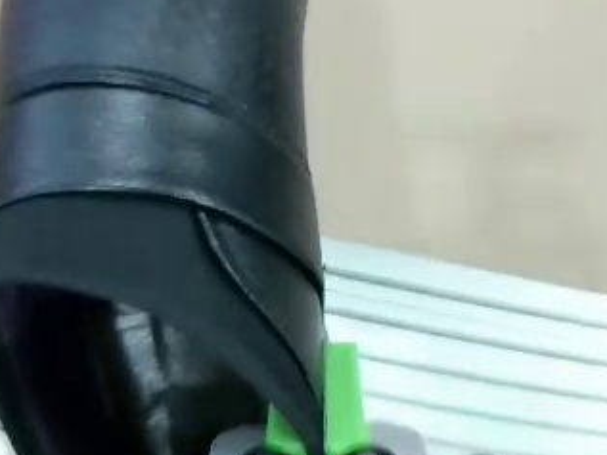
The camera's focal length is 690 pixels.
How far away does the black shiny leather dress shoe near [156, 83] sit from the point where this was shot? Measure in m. Roughly 0.116 m.
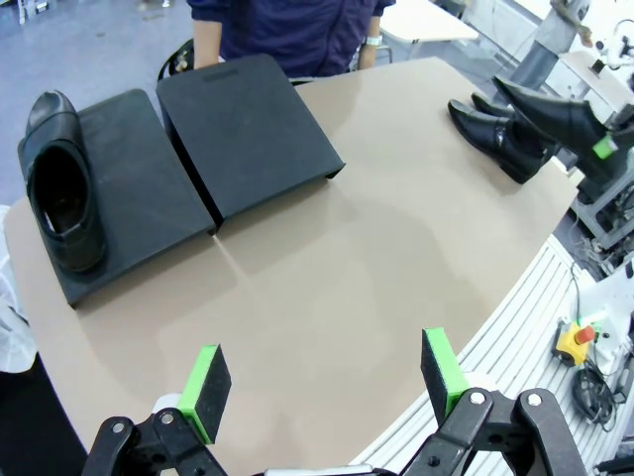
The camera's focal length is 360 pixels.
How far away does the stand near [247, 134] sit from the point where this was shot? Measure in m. Roughly 0.501 m.
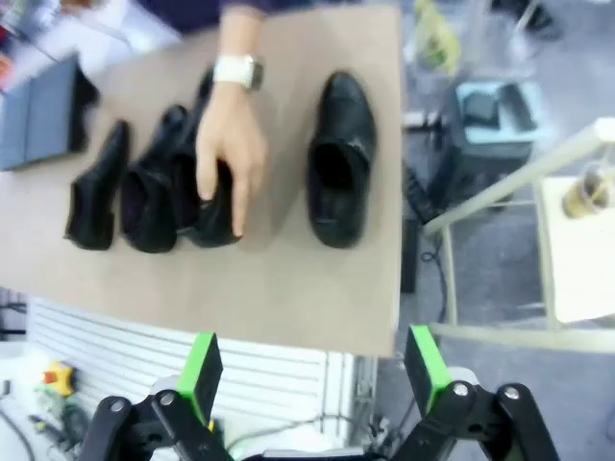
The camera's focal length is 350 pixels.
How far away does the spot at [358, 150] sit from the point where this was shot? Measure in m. Roughly 0.422 m.
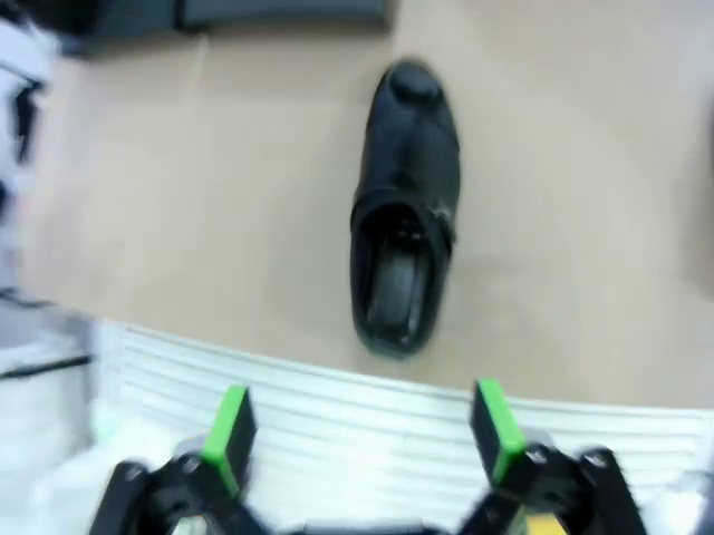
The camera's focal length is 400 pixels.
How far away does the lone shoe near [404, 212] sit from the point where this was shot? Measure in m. Roughly 0.291 m.
